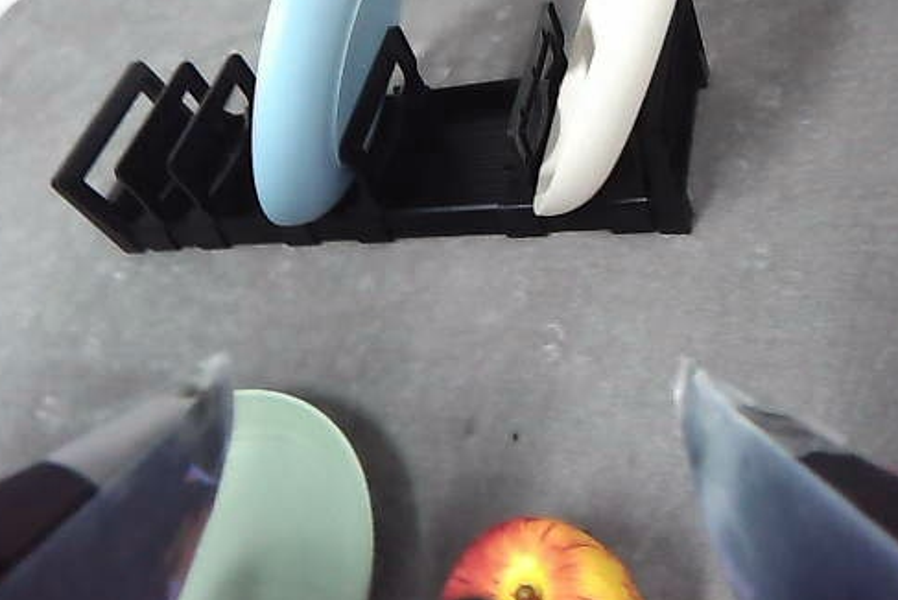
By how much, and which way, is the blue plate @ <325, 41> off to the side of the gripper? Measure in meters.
Left 0.062 meters
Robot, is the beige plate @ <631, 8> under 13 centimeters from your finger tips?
No
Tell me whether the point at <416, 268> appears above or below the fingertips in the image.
Above
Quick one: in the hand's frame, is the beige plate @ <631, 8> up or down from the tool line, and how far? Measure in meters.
Up 0.035 meters
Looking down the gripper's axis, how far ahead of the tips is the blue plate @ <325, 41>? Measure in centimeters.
About 28.2 centimeters
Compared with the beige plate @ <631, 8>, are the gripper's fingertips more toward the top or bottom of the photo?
Bottom
